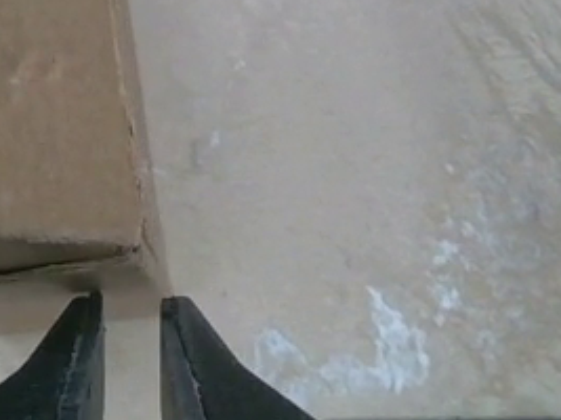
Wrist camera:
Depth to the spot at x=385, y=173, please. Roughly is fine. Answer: 12 inches.
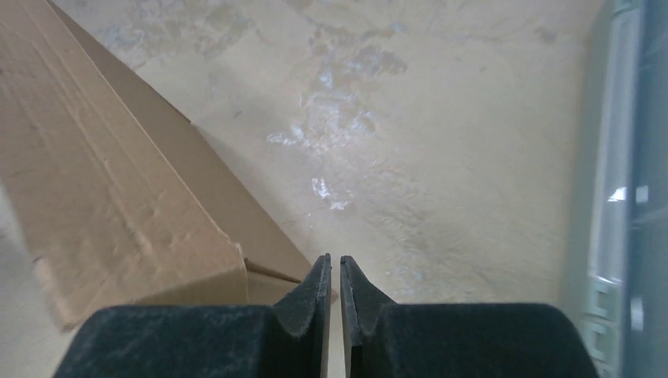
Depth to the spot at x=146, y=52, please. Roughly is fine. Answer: 18 inches.
